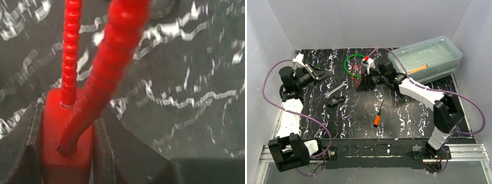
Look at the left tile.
- Less than 46 cm between the lens and the surface at column 170, row 139? Answer yes or no.
- yes
- Quick one: depth of the surface at column 1, row 7 in cm?
- Roughly 42.0 cm.
- how about the surface at column 81, row 180, is it farther than 17 cm from the camera
Answer yes or no.
- no
- Is the surface at column 63, row 19 more distant from the camera than 30 cm? Answer yes or no.
- yes
